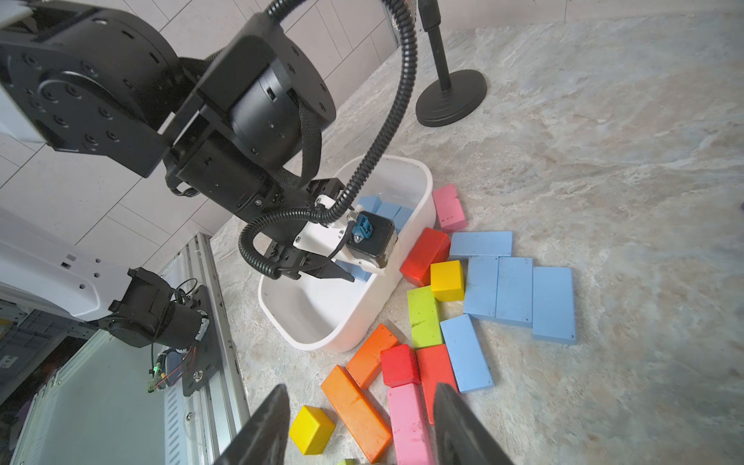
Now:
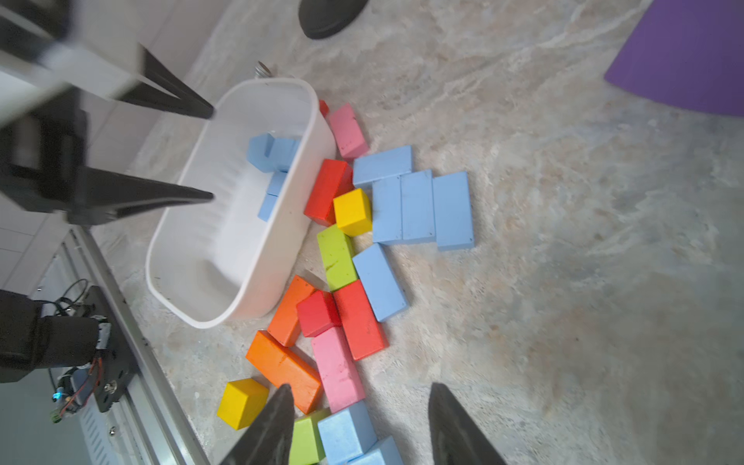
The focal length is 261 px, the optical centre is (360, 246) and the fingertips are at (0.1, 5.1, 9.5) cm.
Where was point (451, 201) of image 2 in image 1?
[552, 293]
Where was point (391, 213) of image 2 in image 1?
[486, 290]
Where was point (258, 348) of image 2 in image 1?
[334, 381]
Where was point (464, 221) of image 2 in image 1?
[565, 316]
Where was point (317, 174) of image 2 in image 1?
[417, 238]
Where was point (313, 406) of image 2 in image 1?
[379, 457]
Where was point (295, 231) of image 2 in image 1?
[389, 283]
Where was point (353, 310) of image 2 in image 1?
[435, 373]
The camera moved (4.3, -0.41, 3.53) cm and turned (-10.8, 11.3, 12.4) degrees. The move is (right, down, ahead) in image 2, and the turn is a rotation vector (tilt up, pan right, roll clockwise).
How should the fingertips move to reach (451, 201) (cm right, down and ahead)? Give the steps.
Match in image 1: (552, 293)
Lens distortion: small
With the camera's turn undone = (552, 293) rotated by (10.8, -11.3, -12.4) degrees = (482, 209)
Parallax in x = 482 − 451 = 31 px
Pixels from centre = 482 − 360 = 122 px
Depth = (focal length × move right − pixels from centre × move ahead) / parallax = (261 × 4.3 − 122 × 3.53) / 31 = (1122.3 − 430.66) / 31 = 691.64 / 31 = 22.3 cm
Right of the camera ≈ 7.7 cm
Down from the camera ≈ -3.5 cm
Offset = (right, down, depth) − fingertips = (7.7, -3.5, 22.3) − (0.1, 5.1, 9.5) = (7.6, -8.6, 12.8) cm
Between the fingers? no
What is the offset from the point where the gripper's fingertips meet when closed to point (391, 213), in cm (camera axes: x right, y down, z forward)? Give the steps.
Match in image 1: (486, 290)
Lens distortion: small
With the camera's turn undone = (486, 290) rotated by (10.8, -11.3, -12.4) degrees = (428, 219)
Parallax in x = 428 − 391 = 37 px
Pixels from centre = 428 − 360 = 68 px
Depth = (focal length × move right − pixels from centre × move ahead) / parallax = (261 × 4.3 − 68 × 3.53) / 37 = (1122.3 − 240.04) / 37 = 882.26 / 37 = 23.8 cm
Right of the camera ≈ 2.8 cm
Down from the camera ≈ -2.8 cm
Offset = (right, down, depth) − fingertips = (2.8, -2.8, 23.8) − (0.1, 5.1, 9.5) = (2.7, -7.9, 14.3) cm
Between the fingers? no
